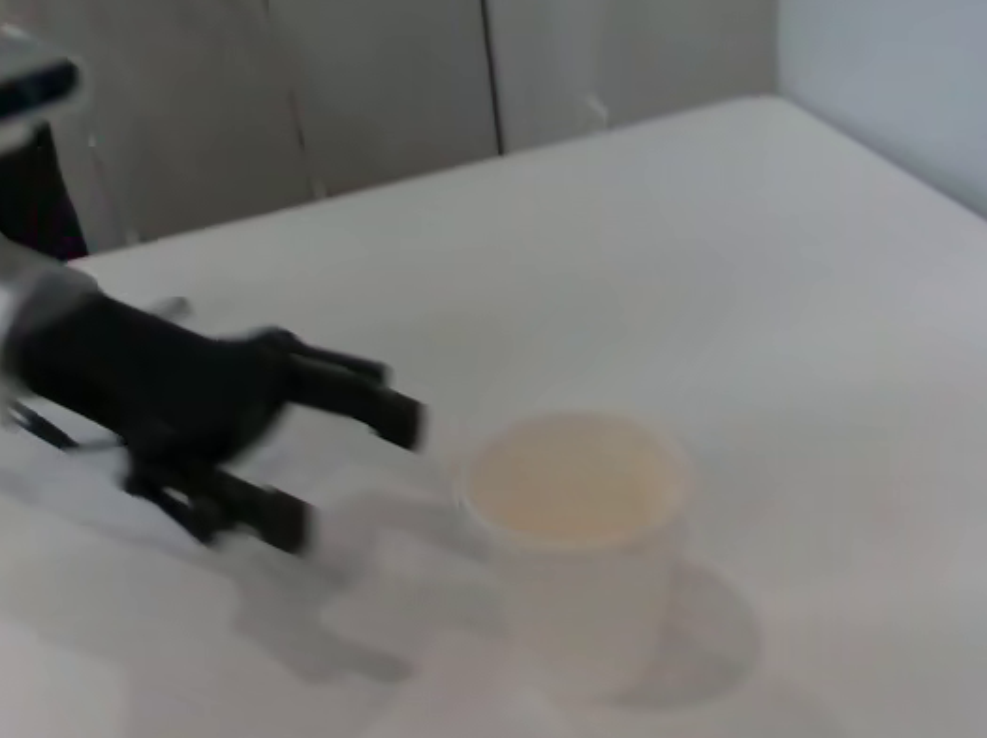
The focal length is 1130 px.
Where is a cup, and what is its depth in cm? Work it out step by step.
Pixel: (576, 494)
Edges: (545, 415), (648, 667)
Size in the image = √((648 − 545)² + (667 − 415)²) = 272 px
Physical size ≈ 9.7 cm
Distance from the camera = focal length × physical size / size in the image = 1130 × 9.7 / 272 = 40.3 cm
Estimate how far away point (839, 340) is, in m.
0.57
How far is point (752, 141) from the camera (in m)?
0.77
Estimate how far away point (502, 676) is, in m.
0.42
